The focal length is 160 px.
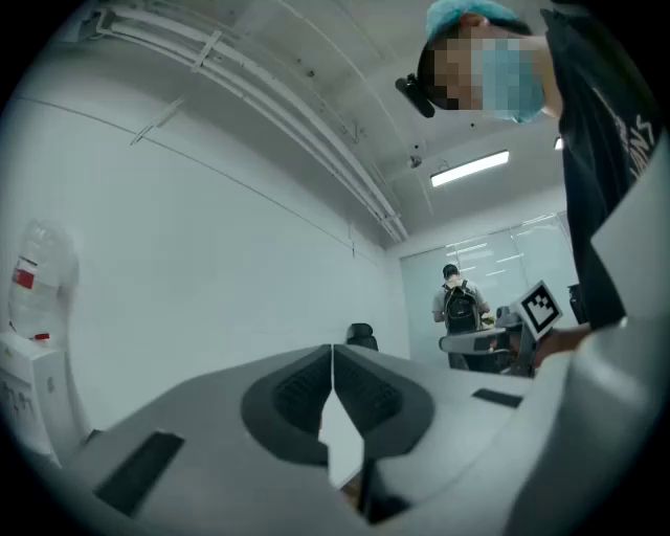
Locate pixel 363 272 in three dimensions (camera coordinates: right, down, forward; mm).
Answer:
(429, 72, 2292)

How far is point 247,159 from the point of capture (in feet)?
3.740

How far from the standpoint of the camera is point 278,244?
1.252 meters

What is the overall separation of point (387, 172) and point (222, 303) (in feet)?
9.815

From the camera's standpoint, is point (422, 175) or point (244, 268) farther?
point (422, 175)

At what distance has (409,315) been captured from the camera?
2.672 m

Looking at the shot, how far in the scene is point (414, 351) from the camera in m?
2.440

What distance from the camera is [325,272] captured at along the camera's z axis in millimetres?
1620

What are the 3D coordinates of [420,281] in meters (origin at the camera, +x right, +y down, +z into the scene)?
(1.605, 0.249, 2.740)

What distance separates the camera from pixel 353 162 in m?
1.512

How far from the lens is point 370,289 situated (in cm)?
233.1

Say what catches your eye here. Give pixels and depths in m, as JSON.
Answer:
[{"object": "pale wall", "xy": [209, 272], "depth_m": 0.795}]

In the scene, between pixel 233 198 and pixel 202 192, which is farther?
pixel 233 198

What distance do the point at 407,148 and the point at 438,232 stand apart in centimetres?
166.8

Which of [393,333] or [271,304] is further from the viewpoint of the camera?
[393,333]

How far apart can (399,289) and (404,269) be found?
0.411 metres

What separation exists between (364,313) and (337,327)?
612mm

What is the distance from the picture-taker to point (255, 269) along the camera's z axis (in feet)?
3.429
